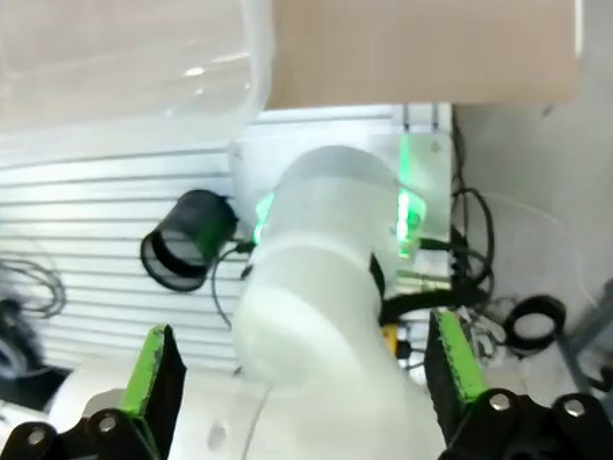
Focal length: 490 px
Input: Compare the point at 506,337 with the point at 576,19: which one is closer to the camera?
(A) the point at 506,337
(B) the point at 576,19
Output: (B)
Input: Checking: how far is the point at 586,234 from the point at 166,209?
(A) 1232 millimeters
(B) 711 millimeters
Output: (A)
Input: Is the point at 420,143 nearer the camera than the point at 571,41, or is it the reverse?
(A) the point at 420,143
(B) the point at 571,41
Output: (B)
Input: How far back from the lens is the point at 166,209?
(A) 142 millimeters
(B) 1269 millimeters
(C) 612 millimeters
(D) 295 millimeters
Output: (C)
